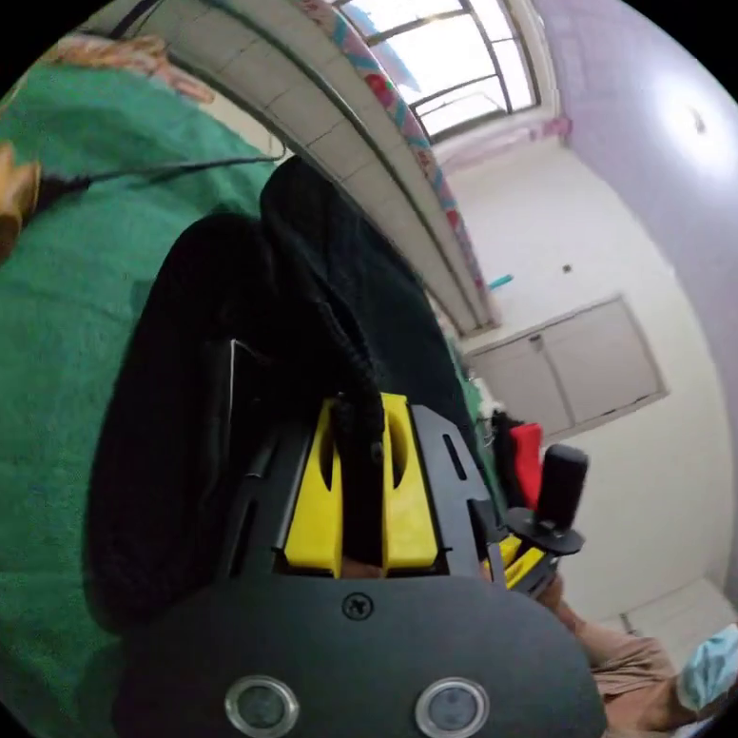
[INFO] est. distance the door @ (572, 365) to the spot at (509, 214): 2.18 metres.
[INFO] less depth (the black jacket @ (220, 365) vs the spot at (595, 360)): The black jacket @ (220, 365).
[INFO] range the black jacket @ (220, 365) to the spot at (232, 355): 0.01 metres.
